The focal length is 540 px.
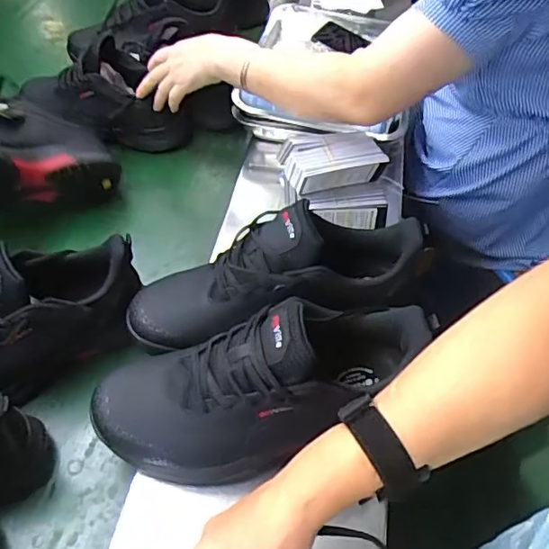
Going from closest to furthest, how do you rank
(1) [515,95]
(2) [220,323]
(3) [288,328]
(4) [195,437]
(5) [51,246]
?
(3) [288,328], (4) [195,437], (2) [220,323], (1) [515,95], (5) [51,246]

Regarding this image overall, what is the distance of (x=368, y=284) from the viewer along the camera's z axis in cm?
54.0

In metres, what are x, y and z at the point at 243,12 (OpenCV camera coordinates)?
(-0.060, -0.507, 1.046)

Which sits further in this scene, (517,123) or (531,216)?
(531,216)

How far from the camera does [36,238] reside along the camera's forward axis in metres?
0.785

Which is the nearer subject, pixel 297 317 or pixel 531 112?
pixel 297 317

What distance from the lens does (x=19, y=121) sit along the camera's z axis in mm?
686

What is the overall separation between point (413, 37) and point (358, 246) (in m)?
0.228

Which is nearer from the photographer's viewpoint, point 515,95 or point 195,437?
point 195,437

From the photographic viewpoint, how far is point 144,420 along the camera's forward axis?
1.559 ft

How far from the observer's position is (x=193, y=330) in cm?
54.7

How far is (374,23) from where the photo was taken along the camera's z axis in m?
0.990

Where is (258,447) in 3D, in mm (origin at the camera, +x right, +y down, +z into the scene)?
(-14, 155, 483)

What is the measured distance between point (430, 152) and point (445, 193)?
7.4 centimetres

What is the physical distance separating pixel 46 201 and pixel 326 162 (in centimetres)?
38.4

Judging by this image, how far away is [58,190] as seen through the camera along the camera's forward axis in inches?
28.60

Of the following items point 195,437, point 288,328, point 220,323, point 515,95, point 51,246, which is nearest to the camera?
point 288,328

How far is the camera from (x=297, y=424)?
466mm

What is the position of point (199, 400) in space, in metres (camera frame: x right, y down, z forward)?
(-0.065, 0.109, 0.470)

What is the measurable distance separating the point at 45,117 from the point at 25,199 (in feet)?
0.367

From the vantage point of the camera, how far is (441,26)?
0.561m

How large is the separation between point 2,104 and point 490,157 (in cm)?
63.8

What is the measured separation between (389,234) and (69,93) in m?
0.548
